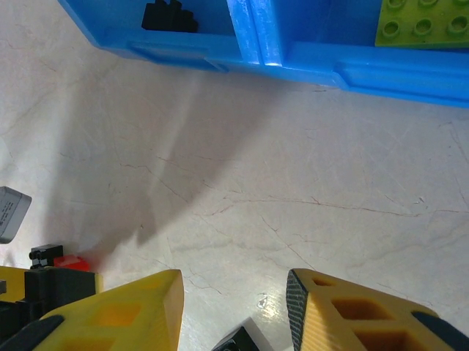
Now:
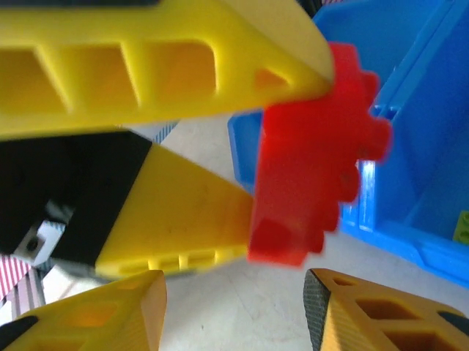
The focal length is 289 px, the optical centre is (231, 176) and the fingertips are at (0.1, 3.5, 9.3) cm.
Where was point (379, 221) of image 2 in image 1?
[288, 48]
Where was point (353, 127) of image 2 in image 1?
out of view
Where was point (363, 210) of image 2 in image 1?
[264, 41]
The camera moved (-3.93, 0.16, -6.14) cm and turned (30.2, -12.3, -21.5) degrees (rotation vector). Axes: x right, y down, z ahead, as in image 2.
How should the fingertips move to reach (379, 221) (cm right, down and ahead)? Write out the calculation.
Match in image 1: (288, 48)
Lens distortion: small
Without the rotation = (288, 48) rotated by (-30.2, 12.3, 21.5) degrees = (366, 243)
Parallax in y = 243 − 221 = 22 px
Pixels from centre = 243 − 176 = 67 px
Depth = (focal length × move down − pixels from centre × move ahead) ÷ parallax = (289 × 0.16 − 67 × (-6.14)) ÷ 22 = (46.24 − (-411.38)) ÷ 22 = 457.62 ÷ 22 = 20.8 cm
Right of the camera ≈ 10.8 cm
Down from the camera ≈ 3.3 cm
From the fingertips = (right, down, depth) − fingertips = (10.8, 3.3, 20.8) − (0.1, 3.5, 9.3) = (10.7, -0.2, 11.5) cm
Between the fingers? no
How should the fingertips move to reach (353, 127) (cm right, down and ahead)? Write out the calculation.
Match in image 1: out of view, so can't triangulate
Estimated depth ≈ 5.4 cm
Right of the camera = (x − centre x) × depth ÷ focal length = (353 − 231) × 5.4 ÷ 289 = 2.3 cm
Down from the camera = (y − centre y) × depth ÷ focal length = (127 − 176) × 5.4 ÷ 289 = -0.9 cm
From the fingertips = (right, down, depth) − fingertips = (2.3, -0.9, 5.4) − (0.1, 3.5, 9.3) = (2.2, -4.4, -3.9) cm
Between the fingers? no
